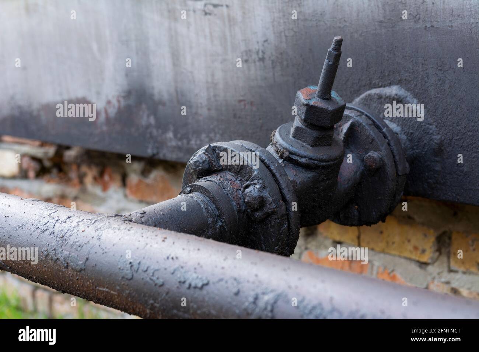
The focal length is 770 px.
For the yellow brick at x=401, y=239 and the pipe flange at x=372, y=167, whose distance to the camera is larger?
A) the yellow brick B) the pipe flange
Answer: A
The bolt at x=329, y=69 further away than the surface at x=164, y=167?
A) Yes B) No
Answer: B
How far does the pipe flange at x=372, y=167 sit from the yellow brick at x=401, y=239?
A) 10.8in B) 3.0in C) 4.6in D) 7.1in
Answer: A
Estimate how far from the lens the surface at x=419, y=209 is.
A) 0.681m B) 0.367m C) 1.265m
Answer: C
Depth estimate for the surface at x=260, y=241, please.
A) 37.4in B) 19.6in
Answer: A
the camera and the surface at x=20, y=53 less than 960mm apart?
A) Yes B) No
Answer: B
